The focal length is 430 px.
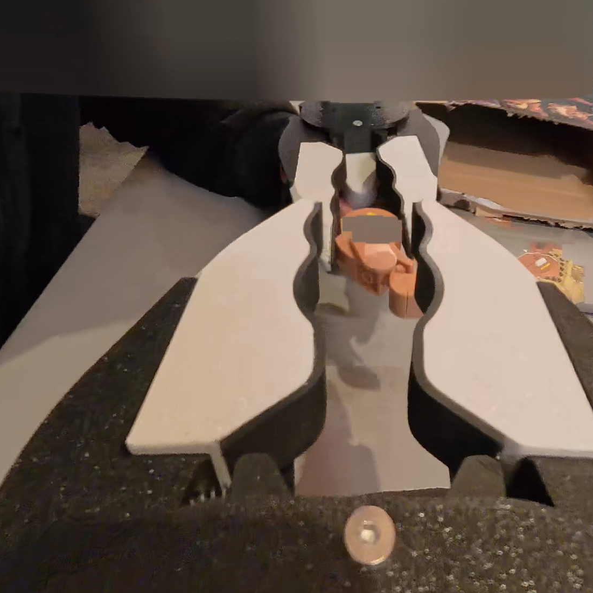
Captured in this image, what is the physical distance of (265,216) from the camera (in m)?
0.386

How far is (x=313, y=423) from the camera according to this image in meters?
0.081

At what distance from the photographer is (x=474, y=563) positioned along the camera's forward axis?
49 millimetres

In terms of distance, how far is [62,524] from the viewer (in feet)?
0.210

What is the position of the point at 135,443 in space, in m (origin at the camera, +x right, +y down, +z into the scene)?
(-0.021, 0.020, 0.071)

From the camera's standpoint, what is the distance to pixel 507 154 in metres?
0.487

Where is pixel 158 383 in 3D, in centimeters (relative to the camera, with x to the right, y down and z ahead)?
(-2.1, 1.3, 7.8)

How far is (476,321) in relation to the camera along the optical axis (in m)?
0.080

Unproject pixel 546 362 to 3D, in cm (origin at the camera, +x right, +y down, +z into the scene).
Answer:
(4.4, 1.1, 7.2)

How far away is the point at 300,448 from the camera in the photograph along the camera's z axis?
0.268 ft

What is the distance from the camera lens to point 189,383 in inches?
3.06

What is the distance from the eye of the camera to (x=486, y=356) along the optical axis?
0.243ft
